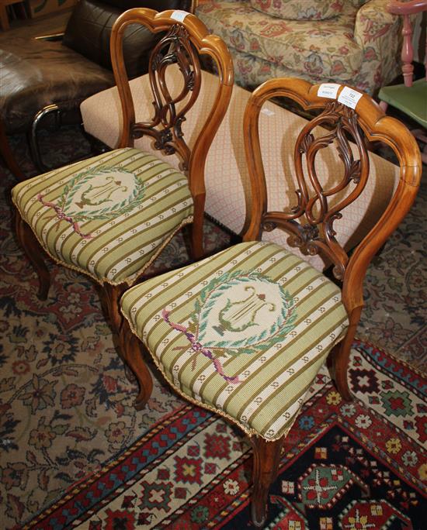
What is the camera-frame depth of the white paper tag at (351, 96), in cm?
97.1
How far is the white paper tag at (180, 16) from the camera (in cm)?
130.4
